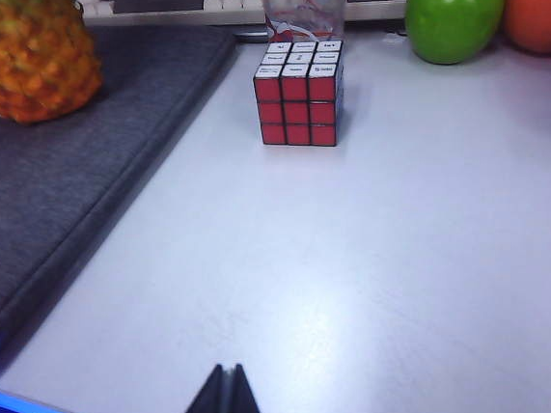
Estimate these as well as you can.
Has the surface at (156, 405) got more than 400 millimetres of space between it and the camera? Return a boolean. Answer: False
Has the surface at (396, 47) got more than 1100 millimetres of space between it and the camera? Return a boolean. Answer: False
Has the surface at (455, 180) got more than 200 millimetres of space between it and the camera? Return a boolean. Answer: True
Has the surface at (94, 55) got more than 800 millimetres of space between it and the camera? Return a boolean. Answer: False
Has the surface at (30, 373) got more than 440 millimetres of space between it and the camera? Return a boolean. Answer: False
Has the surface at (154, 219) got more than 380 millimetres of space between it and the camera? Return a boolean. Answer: False
